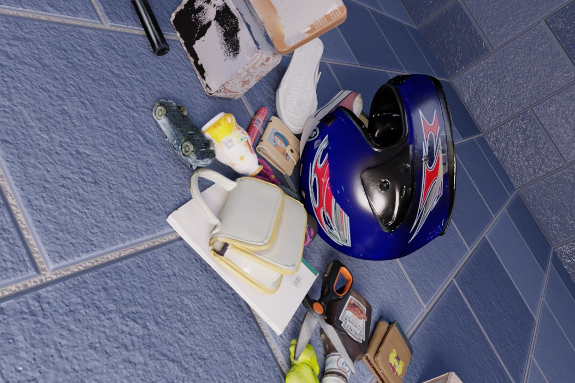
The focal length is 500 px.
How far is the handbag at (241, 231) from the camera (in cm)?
68.5
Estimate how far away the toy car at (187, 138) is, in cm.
72.6
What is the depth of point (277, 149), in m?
0.92
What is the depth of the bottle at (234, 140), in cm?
78.0
